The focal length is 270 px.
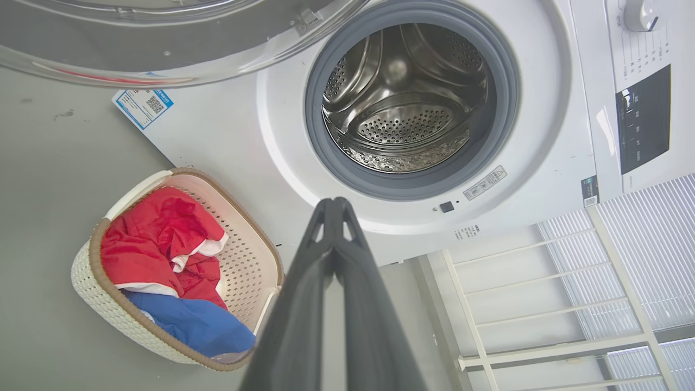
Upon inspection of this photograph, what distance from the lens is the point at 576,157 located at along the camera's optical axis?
0.423 meters

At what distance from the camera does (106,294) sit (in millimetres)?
301

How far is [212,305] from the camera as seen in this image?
0.377m

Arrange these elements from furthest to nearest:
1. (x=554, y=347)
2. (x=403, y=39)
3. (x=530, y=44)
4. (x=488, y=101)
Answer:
(x=554, y=347), (x=403, y=39), (x=488, y=101), (x=530, y=44)

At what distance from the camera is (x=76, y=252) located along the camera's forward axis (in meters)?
0.391

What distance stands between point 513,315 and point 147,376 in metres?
1.986

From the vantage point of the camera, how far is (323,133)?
1.597 ft

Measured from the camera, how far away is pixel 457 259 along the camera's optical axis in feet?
6.221

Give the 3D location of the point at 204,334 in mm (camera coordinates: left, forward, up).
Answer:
(196, 366, -205)

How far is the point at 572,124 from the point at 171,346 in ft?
2.137

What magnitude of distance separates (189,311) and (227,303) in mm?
202

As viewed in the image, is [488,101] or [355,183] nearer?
[488,101]

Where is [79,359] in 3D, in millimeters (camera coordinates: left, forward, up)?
(377, 352, -244)

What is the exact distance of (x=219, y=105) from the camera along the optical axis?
46.0 centimetres

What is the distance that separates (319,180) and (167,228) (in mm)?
279

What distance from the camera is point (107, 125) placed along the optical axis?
1.631ft

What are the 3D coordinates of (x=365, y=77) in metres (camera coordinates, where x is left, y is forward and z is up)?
(-0.060, 0.768, 0.322)

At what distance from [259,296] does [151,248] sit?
0.218 m

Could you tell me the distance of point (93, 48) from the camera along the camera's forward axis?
20.2 cm

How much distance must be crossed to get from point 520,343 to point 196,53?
7.321ft

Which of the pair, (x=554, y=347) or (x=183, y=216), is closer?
(x=183, y=216)

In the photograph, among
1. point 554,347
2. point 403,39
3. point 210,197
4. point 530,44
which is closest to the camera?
point 530,44

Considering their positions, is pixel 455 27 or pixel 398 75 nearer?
pixel 455 27
